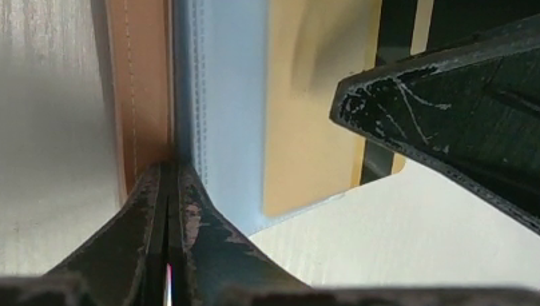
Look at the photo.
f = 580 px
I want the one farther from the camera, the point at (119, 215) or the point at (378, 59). the point at (378, 59)
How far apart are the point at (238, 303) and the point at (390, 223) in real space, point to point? about 21.5 cm
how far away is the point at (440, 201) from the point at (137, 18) about 17.6 cm
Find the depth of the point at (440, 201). about 26.1 cm
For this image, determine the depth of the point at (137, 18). about 12.5 cm
